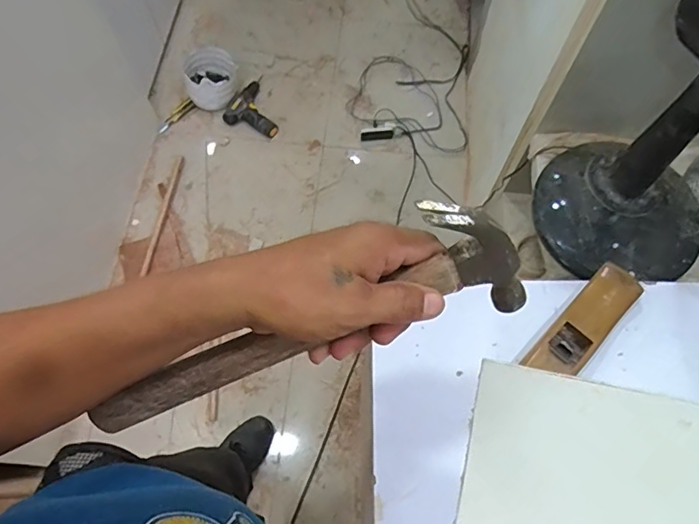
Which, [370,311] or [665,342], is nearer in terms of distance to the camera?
[370,311]

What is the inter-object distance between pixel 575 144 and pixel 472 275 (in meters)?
0.77

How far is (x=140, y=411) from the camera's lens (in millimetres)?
351

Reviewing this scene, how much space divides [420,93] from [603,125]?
0.95 metres

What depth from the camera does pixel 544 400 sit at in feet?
1.06

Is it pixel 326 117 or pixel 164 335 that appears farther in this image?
pixel 326 117

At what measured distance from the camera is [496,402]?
331 mm

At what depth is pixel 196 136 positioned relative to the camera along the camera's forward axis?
1.72m

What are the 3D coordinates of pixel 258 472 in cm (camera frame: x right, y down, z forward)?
(-24.1, 55.6, 134.0)

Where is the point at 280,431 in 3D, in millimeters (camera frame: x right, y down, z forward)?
(-189, 462, 1388)

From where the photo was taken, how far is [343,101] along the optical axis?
5.915 feet

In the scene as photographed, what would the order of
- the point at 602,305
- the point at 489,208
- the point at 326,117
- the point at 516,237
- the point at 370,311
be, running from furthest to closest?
the point at 326,117 → the point at 489,208 → the point at 516,237 → the point at 602,305 → the point at 370,311

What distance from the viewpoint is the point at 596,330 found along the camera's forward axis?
62.4cm

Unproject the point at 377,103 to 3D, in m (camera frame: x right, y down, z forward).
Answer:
(0.098, -0.561, 1.802)

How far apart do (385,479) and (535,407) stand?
31.7 cm

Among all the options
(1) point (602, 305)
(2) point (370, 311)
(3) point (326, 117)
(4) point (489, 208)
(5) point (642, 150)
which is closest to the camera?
(2) point (370, 311)

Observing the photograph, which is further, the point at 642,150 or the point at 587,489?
the point at 642,150

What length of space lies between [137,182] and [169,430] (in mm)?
821

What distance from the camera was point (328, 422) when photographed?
4.632 ft

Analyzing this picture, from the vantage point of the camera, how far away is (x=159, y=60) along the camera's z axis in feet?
6.03

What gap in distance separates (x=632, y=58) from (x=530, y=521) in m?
0.78

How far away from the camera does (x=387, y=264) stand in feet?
1.01

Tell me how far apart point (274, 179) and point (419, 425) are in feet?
4.05
